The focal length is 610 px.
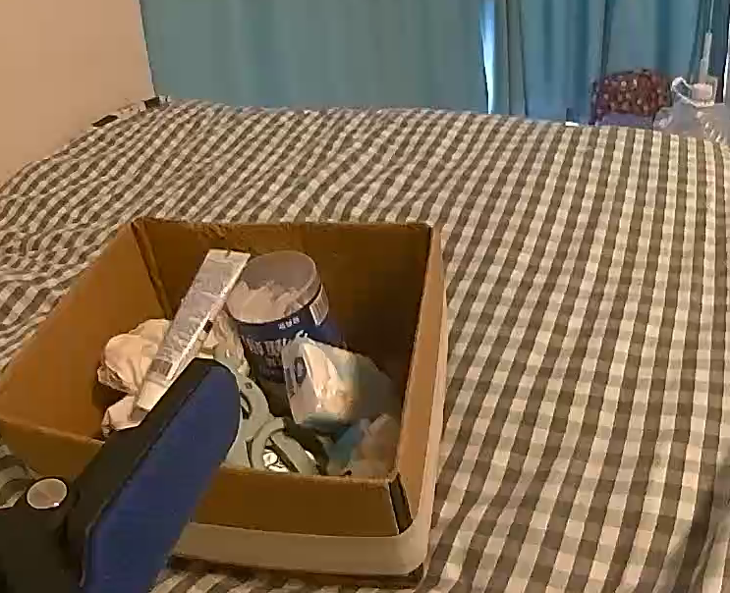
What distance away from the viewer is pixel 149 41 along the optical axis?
0.937 metres

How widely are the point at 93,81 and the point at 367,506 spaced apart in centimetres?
79.0

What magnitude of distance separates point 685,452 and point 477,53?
6.933ft

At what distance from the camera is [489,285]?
0.454 metres

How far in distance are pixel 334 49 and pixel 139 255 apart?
3.723 feet

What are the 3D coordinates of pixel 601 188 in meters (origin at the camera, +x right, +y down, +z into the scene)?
(0.211, -0.094, 0.507)

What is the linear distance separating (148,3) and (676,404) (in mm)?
985

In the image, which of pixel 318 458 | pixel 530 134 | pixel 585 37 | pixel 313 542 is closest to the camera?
pixel 313 542

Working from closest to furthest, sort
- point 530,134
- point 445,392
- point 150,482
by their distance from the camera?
point 150,482, point 445,392, point 530,134

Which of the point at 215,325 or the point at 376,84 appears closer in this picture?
the point at 215,325

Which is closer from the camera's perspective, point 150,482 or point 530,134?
point 150,482

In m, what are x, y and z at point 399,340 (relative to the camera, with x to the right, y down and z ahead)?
(0.023, 0.030, 0.409)

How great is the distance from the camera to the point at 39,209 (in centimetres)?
64.2

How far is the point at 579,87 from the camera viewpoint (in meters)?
2.163

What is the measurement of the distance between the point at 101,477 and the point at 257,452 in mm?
243

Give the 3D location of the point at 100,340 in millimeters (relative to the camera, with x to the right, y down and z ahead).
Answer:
(-171, 33, 365)

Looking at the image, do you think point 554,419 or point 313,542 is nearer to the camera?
point 313,542

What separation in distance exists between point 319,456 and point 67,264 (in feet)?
1.173

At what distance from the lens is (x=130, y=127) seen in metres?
0.799

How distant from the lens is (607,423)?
33.6 centimetres

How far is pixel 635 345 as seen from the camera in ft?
1.228

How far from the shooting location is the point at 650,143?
1.781 feet

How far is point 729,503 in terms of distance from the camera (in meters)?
0.252
